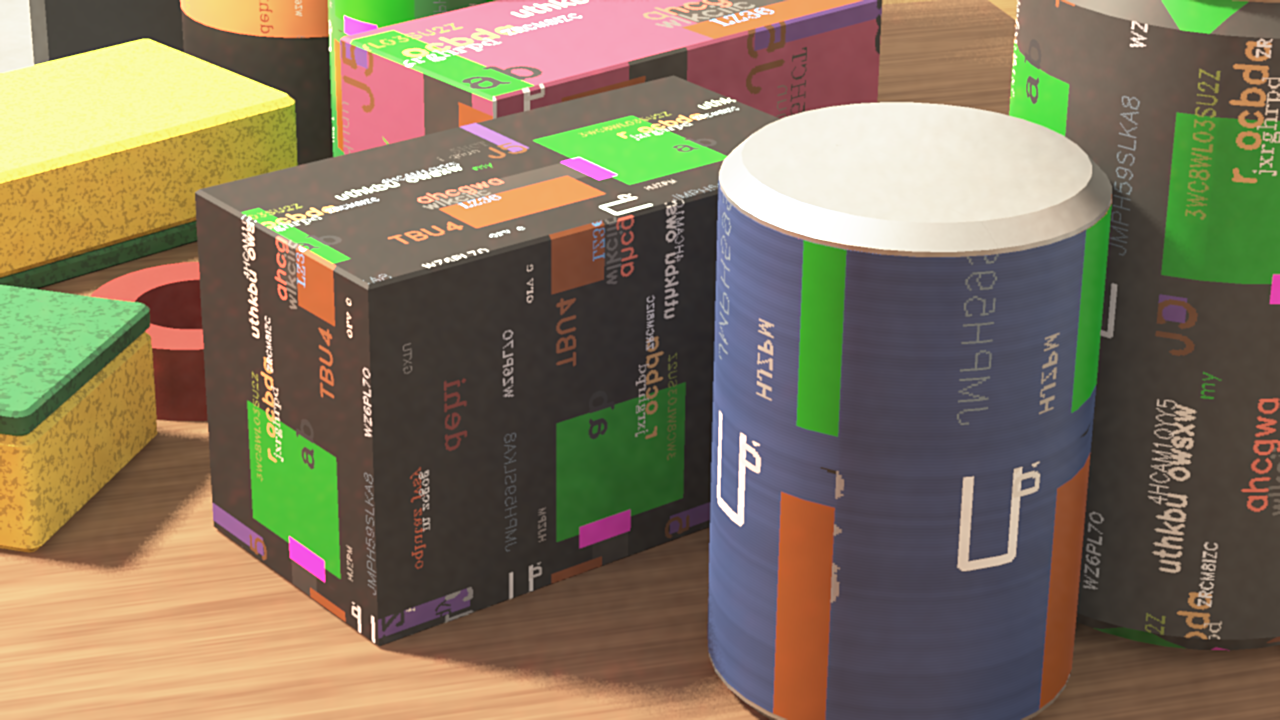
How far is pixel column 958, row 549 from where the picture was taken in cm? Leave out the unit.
52.3
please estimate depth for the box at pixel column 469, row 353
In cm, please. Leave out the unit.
56.7
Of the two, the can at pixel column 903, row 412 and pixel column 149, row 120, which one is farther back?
pixel column 149, row 120
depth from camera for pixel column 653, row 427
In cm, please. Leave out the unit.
60.7
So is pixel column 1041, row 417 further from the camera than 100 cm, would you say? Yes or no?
No.
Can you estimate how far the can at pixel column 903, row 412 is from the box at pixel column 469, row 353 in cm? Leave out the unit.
10.0
